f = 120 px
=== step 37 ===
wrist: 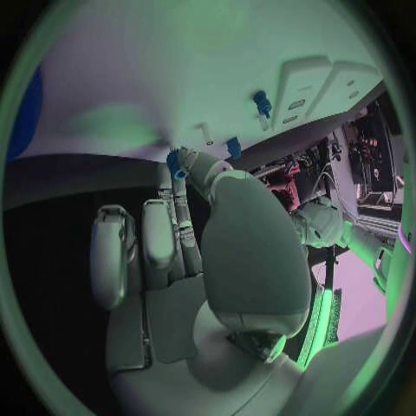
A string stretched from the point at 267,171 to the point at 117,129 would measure 155.5 centimetres.
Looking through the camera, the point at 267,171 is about 132.9 centimetres away.
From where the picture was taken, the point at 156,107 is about 7.0 centimetres away.
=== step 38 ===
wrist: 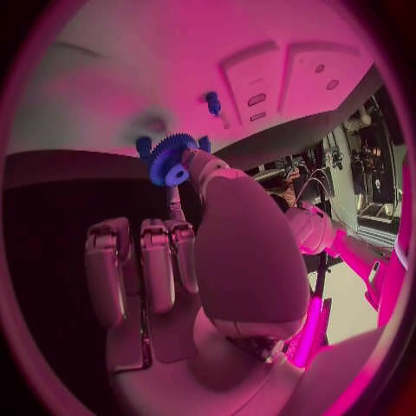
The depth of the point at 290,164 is 102.0 centimetres.
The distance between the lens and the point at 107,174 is 18.6 centimetres.
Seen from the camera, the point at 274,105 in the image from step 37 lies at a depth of 10.3 centimetres.
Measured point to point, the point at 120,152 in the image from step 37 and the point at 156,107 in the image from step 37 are 5.6 centimetres apart.
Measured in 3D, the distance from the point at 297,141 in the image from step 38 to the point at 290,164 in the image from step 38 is 97.0 centimetres.
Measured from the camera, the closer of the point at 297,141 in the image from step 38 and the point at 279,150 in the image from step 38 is the point at 297,141 in the image from step 38.
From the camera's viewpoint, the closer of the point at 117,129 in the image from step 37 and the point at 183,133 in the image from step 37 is the point at 117,129 in the image from step 37.
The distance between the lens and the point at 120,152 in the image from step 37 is 9.3 centimetres.
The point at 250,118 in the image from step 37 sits 12.3 centimetres from the camera.
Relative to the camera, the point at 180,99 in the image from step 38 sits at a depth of 9.8 centimetres.
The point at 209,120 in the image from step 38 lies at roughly 14.6 centimetres from the camera.
